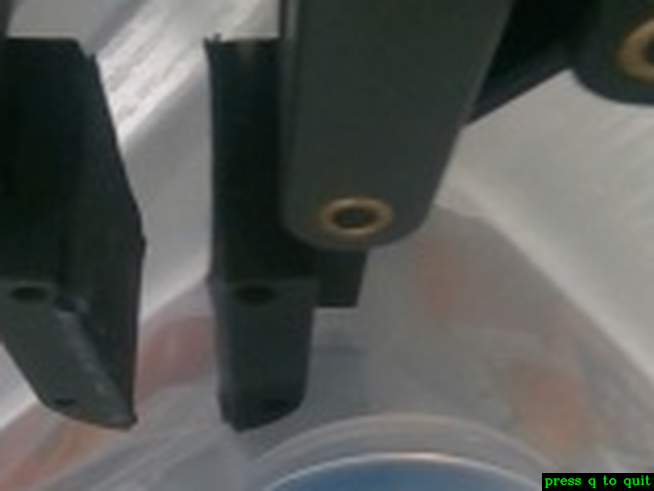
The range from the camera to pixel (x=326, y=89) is 5.9 centimeters.
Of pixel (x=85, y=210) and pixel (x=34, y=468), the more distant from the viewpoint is pixel (x=34, y=468).
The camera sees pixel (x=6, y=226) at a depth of 7.5 centimeters.
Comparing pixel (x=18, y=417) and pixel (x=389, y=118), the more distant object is pixel (x=18, y=417).
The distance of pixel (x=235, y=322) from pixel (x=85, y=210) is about 1.7 centimeters.
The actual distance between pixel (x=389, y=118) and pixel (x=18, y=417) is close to 13.1 centimeters.
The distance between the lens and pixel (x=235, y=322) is 8.2 centimeters.
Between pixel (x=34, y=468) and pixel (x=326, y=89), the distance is 10.9 centimeters.
